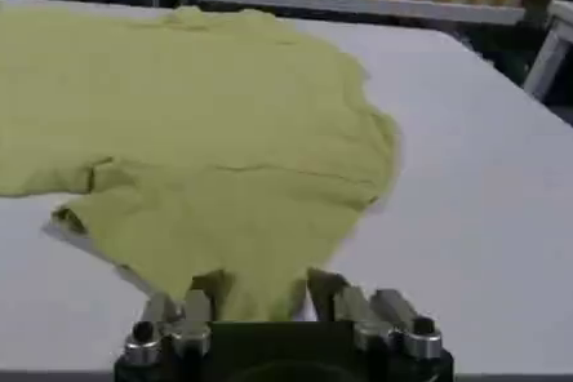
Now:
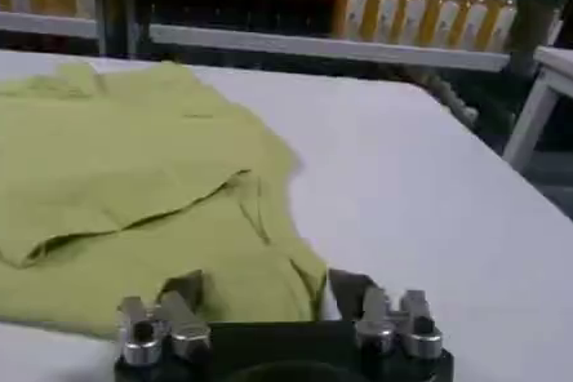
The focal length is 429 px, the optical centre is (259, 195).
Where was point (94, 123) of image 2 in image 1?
[206, 56]
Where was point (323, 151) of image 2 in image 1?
[379, 77]
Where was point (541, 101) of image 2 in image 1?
[552, 53]
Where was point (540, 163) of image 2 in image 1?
hidden
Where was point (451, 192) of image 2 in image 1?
[477, 105]
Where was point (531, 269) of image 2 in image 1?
[535, 148]
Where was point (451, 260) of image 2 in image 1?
[479, 142]
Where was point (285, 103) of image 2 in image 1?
[343, 44]
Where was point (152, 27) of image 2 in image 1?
out of view
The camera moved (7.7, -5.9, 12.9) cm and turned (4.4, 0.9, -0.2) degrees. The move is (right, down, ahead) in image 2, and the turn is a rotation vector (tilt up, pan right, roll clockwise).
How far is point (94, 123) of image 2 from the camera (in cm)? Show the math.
Match in image 1: (206, 56)
Lens distortion: small
Corrected for the turn = (206, 56) rotated by (-4.4, -0.9, 0.2) degrees = (201, 91)
Parallax in x = 201 − 94 = 107 px
Pixels from centre = 201 − 259 = -58 px
Depth = (focal length × move right − pixels from centre × move ahead) ÷ parallax = (429 × 7.7 − (-58) × 12.9) ÷ 107 = (3303.3 − (-748.2)) ÷ 107 = 4051.5 ÷ 107 = 37.9 cm
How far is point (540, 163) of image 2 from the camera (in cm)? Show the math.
Match in image 1: hidden, so can't triangulate
Depth ≈ 204.2 cm
